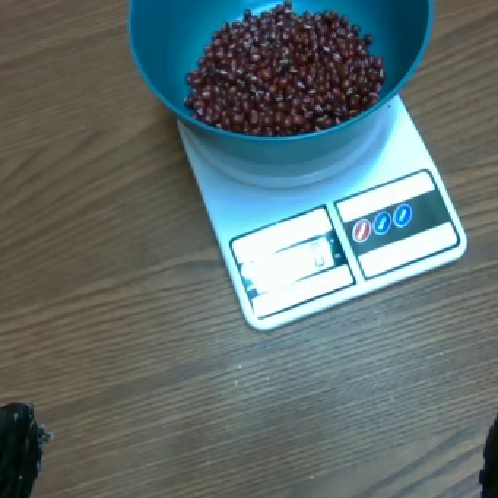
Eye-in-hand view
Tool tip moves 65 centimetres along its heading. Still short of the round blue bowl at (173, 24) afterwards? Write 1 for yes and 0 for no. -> 0
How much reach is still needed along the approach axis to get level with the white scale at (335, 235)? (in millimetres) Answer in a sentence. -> Along the gripper's pointing direction, the white scale at (335, 235) lies ahead of the fingertips by 214 millimetres.
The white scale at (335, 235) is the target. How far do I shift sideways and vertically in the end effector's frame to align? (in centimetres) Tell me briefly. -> Move 4.2 centimetres right and 4.7 centimetres down.
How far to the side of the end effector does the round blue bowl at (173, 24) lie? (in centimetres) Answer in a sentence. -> The lateral move that lines the hand up with the round blue bowl at (173, 24) is 6.1 centimetres left.
